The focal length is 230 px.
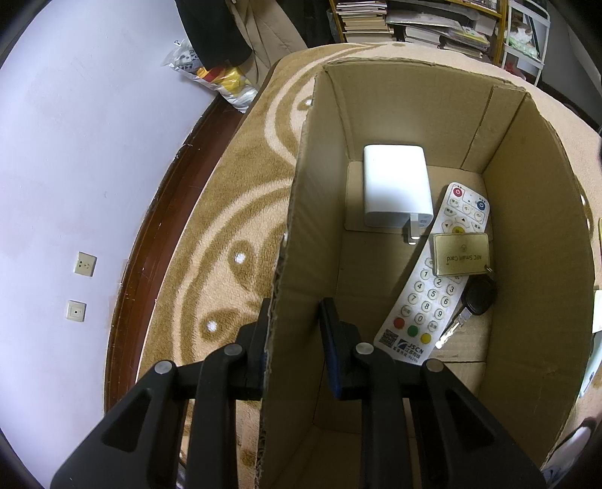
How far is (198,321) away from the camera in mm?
221

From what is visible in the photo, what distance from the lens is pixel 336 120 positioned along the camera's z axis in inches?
5.47

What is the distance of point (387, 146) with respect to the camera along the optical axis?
16.4 cm

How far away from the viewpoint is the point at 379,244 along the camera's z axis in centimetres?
17.5

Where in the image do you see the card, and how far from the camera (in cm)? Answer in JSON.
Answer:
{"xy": [460, 254], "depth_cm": 13.3}

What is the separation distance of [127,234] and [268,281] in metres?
0.895

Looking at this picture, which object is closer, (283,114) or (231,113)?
(283,114)

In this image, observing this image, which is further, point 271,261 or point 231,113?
point 231,113

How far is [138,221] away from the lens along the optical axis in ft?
2.681

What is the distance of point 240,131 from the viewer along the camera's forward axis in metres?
0.297

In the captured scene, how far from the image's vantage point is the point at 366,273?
17.2 centimetres

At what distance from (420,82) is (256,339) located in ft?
0.544

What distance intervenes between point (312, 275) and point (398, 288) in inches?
3.43

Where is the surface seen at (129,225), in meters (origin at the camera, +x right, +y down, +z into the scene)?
(-0.701, -0.081, 0.780)

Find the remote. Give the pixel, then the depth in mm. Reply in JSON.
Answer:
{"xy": [433, 290], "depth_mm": 138}

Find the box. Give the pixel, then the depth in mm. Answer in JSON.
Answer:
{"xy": [312, 211], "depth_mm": 104}

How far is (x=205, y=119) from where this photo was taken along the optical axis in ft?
3.040

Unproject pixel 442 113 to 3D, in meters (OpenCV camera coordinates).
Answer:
(0.101, -0.092, 0.120)

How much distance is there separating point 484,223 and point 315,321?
14.7 cm

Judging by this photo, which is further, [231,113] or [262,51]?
[231,113]
